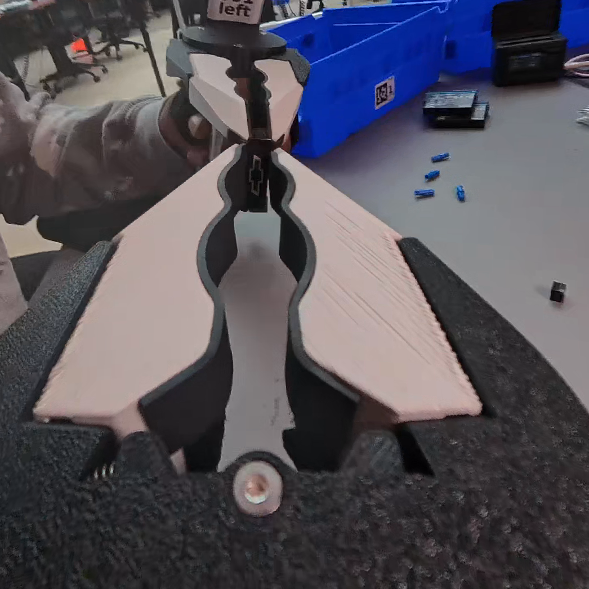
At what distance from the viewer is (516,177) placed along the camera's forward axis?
38.5 centimetres

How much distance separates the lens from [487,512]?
5.8 cm

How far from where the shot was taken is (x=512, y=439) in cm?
6.9

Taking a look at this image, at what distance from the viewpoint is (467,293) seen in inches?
3.45

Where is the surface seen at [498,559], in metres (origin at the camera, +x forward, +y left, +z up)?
(0.055, -0.020, -0.025)

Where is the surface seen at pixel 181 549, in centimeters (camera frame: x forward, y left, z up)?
(5.3, 1.2, -2.5)

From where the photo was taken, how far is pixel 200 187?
108 mm

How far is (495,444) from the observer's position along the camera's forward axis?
0.07 metres

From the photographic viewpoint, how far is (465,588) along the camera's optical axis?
53 millimetres

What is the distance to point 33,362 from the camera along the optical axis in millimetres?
71

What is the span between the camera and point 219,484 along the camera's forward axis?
0.190 ft
